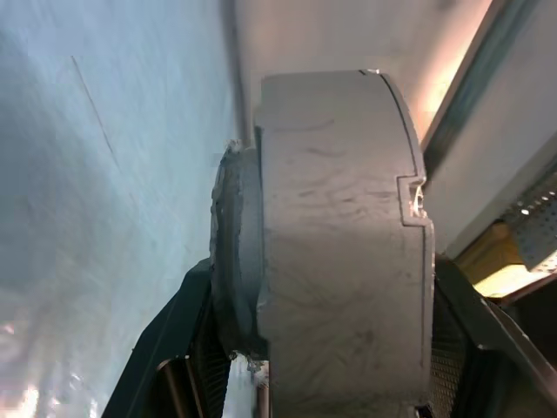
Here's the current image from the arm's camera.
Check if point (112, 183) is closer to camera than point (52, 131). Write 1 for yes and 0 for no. 0
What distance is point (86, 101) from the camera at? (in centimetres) 14.8 centimetres
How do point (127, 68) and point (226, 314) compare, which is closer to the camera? point (226, 314)
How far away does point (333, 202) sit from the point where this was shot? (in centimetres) 6.4 centimetres
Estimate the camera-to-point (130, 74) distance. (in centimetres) 19.6 centimetres
